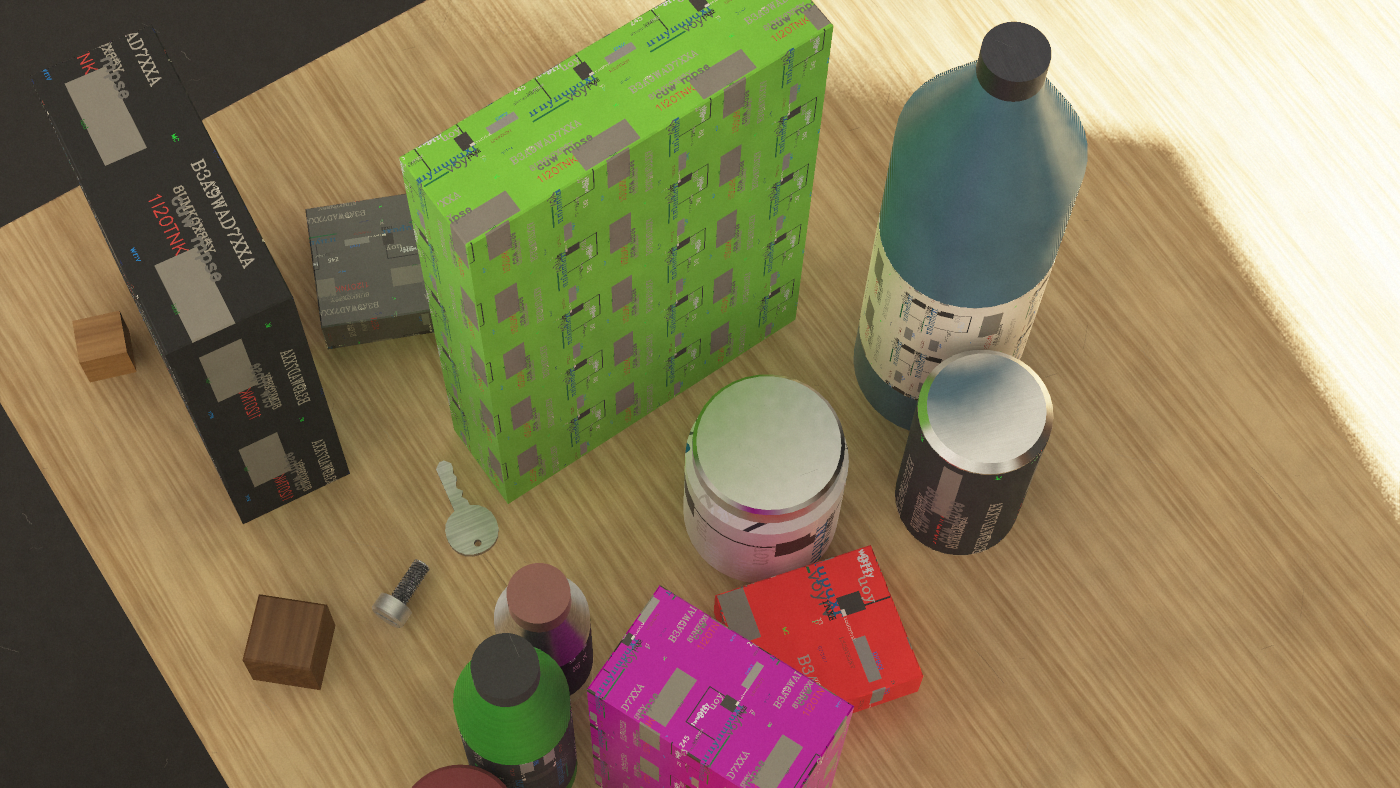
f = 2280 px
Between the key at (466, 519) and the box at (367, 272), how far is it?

The box at (367, 272) and the key at (466, 519) sit about 5.8 inches from each other.

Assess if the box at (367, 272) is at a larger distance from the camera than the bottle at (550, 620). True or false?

true

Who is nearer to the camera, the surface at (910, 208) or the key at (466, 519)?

In this photo, of the surface at (910, 208) and the key at (466, 519), the one closer to the camera is the surface at (910, 208).

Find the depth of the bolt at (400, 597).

The range from the camera to the bolt at (400, 597) is 46.2 inches.

